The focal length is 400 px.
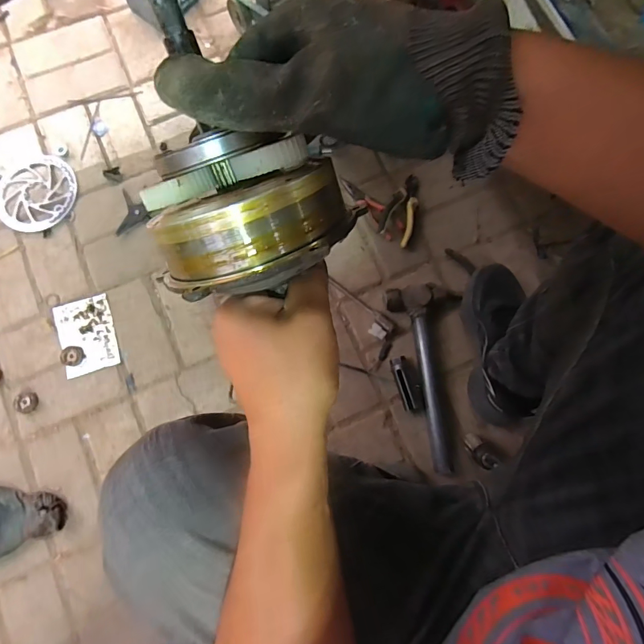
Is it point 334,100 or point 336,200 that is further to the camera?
point 336,200

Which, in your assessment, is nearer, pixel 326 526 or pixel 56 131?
pixel 326 526

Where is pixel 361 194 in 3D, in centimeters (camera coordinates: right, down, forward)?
(7.2, -23.7, 74.9)

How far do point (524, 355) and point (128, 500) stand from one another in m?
0.477

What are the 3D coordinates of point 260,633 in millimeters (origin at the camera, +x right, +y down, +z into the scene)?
(-32, 163, 212)

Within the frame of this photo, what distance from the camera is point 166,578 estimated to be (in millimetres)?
244

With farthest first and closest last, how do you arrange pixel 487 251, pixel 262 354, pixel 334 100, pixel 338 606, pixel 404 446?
1. pixel 487 251
2. pixel 404 446
3. pixel 338 606
4. pixel 262 354
5. pixel 334 100

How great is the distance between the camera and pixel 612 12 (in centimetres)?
48.9

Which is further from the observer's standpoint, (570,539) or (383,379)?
(383,379)

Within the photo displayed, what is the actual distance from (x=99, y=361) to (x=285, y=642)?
0.621 metres

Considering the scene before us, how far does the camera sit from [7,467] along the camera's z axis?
0.671m

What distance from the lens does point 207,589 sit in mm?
248

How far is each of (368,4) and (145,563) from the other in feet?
1.027

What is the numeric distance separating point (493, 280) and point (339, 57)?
59.2 cm

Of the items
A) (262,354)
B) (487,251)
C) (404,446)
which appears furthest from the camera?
(487,251)

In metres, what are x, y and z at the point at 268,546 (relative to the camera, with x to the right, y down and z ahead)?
(-0.028, 0.118, 0.213)

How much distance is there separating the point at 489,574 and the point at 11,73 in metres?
1.144

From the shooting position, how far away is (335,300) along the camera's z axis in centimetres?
72.3

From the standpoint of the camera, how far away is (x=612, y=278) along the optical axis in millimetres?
304

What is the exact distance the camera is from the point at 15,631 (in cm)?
63.2

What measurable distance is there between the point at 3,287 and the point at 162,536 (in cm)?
71.4

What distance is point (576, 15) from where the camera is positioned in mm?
508

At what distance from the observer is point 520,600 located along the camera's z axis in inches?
11.45
